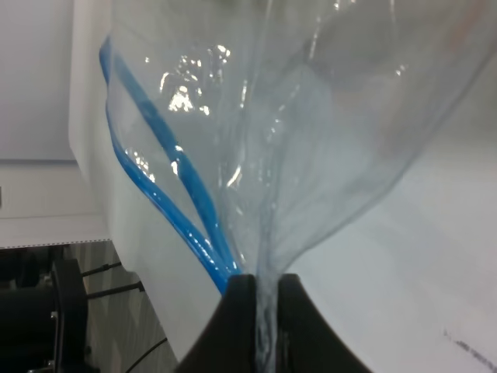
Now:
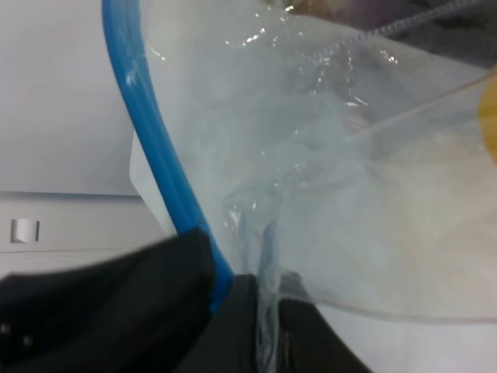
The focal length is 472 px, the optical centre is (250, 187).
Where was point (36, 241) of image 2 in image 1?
[1, 207]
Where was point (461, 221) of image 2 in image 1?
[319, 200]
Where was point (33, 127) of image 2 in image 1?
out of view
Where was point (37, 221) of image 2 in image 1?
[0, 186]
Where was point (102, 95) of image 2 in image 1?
[31, 52]
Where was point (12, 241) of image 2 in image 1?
out of view
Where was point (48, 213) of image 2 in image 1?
[7, 179]
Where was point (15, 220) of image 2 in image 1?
out of view
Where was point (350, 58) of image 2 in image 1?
out of view
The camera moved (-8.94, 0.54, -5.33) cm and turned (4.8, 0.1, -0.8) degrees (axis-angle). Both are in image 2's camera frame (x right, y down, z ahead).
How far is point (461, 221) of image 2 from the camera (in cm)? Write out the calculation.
Match in image 1: (319, 200)
Lens distortion: small
With the camera's turn undone = (319, 200) rotated by (-4.8, -0.1, 0.8) degrees = (318, 241)
Shift in x = 318 - 461 = -143 px
Pixels from centre = 318 - 250 = 68 px
Depth = (focal length * move right - pixels from centre * move ahead) / shift = (472 * (-8.94) - 68 * (-5.33)) / (-143) = (-4219.68 - (-362.44)) / (-143) = -3857.24 / (-143) = 27.0 cm
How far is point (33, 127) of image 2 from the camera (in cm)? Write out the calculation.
Match in image 1: out of view, so can't triangulate
Estimated depth: about 83.0 cm
